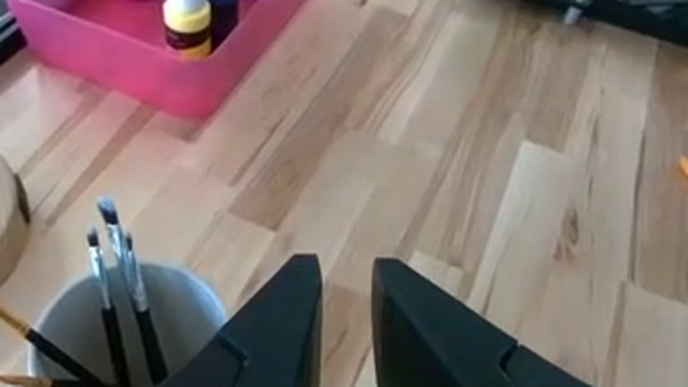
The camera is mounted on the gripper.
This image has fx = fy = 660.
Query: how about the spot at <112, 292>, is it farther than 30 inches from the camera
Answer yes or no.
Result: No.
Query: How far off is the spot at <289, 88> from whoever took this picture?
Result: 21.3 inches.
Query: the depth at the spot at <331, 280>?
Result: 16.8 inches.
